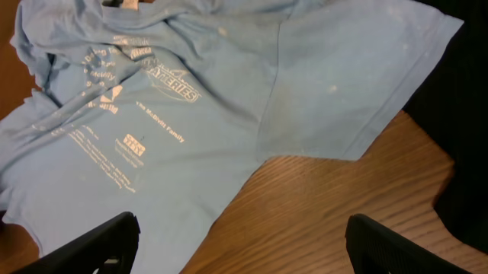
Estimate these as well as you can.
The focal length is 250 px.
Query: Could you tell me how far to the left or right the light blue T-shirt at pixel <199, 87> is from the fingers?
A) 5.9cm right B) 5.9cm left
Result: B
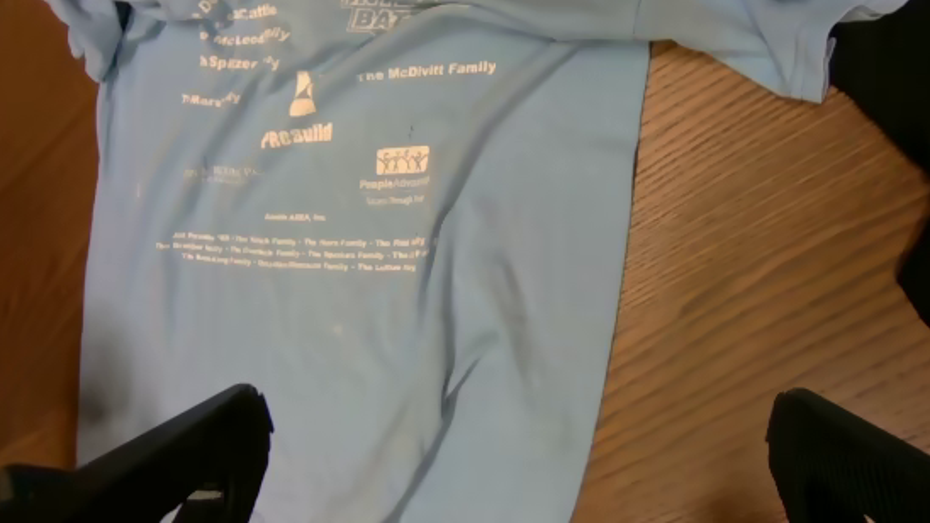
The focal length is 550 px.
Query: Could you tell me how far to the left or right the light blue T-shirt at pixel <365, 67> is from the fingers?
A) 10.8cm right B) 10.8cm left
Result: B
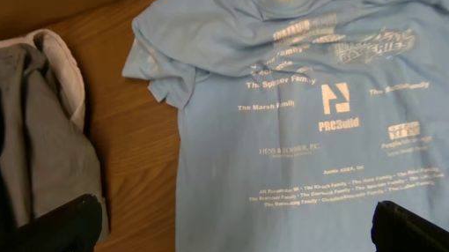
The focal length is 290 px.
Query: Could you tell me how far to the left or right the light blue T-shirt at pixel <332, 82> is from the fingers?
A) 13.2cm left B) 13.2cm right
Result: B
